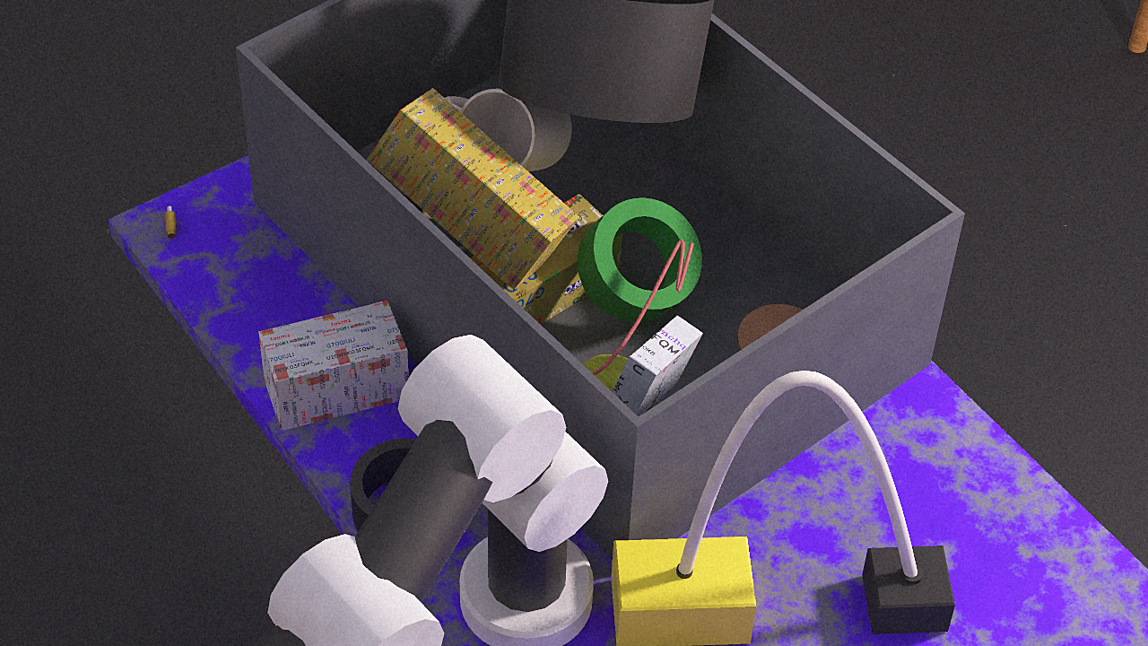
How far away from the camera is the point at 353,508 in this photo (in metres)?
2.094

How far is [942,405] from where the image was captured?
223.0 cm

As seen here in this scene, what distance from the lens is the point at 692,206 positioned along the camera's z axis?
7.847ft

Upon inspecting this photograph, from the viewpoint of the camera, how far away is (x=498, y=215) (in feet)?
7.101

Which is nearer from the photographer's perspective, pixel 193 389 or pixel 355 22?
pixel 355 22

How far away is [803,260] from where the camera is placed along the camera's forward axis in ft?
7.682

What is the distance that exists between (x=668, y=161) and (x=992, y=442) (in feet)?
1.576

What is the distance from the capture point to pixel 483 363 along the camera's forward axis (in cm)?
179.3

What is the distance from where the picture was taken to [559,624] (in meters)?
2.012

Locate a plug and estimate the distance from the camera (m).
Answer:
(170,222), 2.344 m

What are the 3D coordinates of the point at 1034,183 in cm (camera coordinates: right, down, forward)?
(68.5, -20.7, 337.5)

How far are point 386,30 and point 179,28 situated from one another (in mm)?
1288

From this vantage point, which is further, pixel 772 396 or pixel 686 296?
pixel 686 296

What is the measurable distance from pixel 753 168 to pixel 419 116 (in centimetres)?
37.1

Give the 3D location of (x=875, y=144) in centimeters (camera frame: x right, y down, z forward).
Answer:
(28.6, -16.9, 215.1)

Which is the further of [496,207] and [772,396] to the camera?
[496,207]

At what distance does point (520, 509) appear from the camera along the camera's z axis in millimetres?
1869

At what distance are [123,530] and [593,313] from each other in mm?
916
